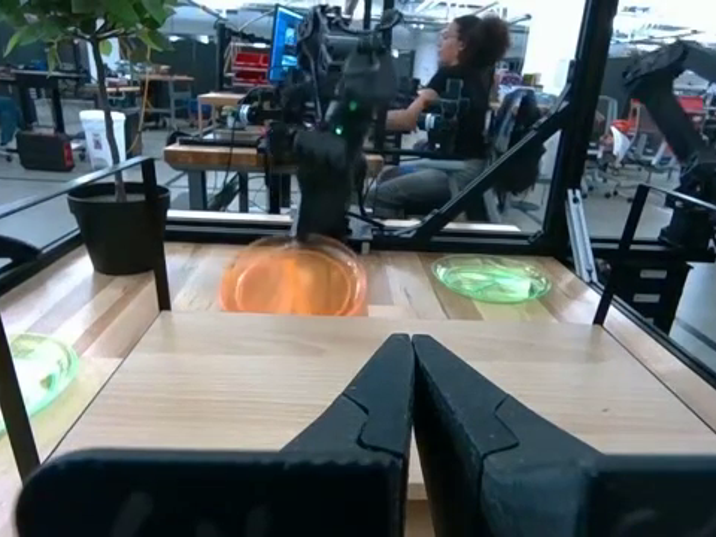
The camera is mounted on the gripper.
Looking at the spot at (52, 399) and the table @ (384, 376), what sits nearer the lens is the table @ (384, 376).
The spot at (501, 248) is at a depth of 0.782 m.
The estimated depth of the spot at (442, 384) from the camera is 0.078 m.
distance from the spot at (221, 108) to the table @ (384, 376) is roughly 2.105 m
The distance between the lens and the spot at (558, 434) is 0.061 m.
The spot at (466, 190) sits 0.758 m from the camera.
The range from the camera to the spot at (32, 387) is 0.399 m.
